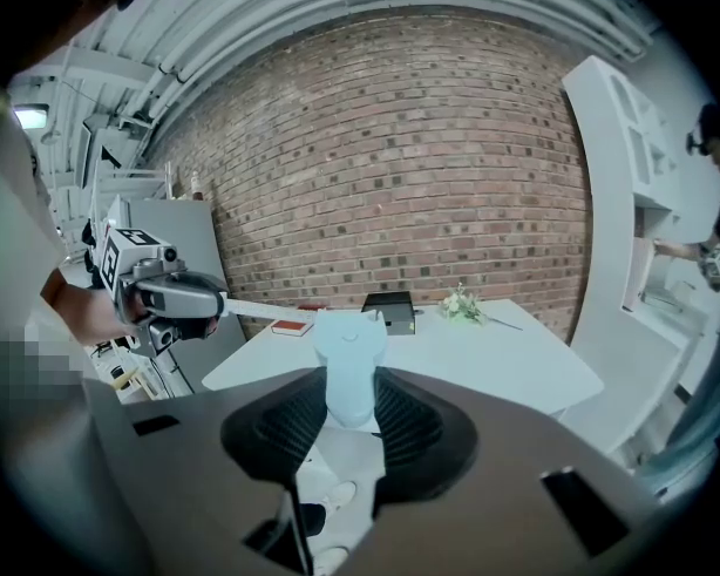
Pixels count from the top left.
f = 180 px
camera to the point at <447, 149> longer than camera to the pale tape measure @ <350, 361>?
=> Yes
Give the depth of the point at <448, 261> relative to the camera.
=> 74.4 cm
What distance separates the point at <354, 169> from the camera?
=> 69.3 cm
Estimate depth: the point at <362, 204>.
=> 73.9 cm
what is distance of the point at <282, 130> to the camera
=> 67.4 cm
